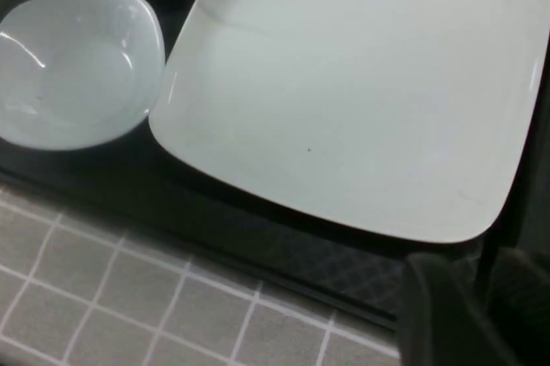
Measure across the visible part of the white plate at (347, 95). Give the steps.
Actual size: about 24.2 cm
Edge pixels: (188, 20), (533, 109)
Size in the image = sqrt((533 - 188)^2 + (109 - 20)^2) = 356 px
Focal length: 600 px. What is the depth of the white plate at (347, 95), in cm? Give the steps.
Depth = focal length * actual size / size in the image = 600 * 24.2 / 356 = 40.8 cm
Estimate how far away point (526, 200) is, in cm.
35.0
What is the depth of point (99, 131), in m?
0.402
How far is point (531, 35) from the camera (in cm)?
40.1
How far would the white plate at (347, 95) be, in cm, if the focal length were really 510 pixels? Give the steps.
Depth = focal length * actual size / size in the image = 510 * 24.2 / 356 = 34.7 cm
